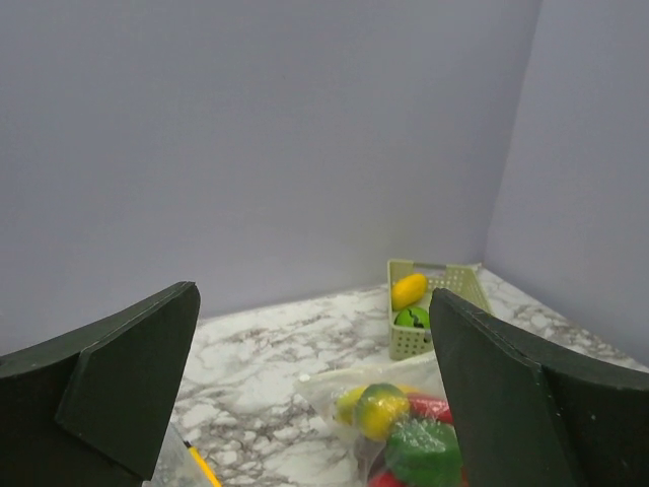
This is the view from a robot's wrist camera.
Find the depth of pixel 115,444. (in mm)
Answer:
93mm
How far back from the lens is pixel 495,440? (in mm)
Answer:
90mm
Give me the depth of pixel 577,262. (in mm)
Answer:
924mm
Find the distance between pixel 580,470 and the camera. (in mm)
Answer:
63mm
Tell me the distance from the camera to pixel 513,348. (in mm)
Answer:
87mm
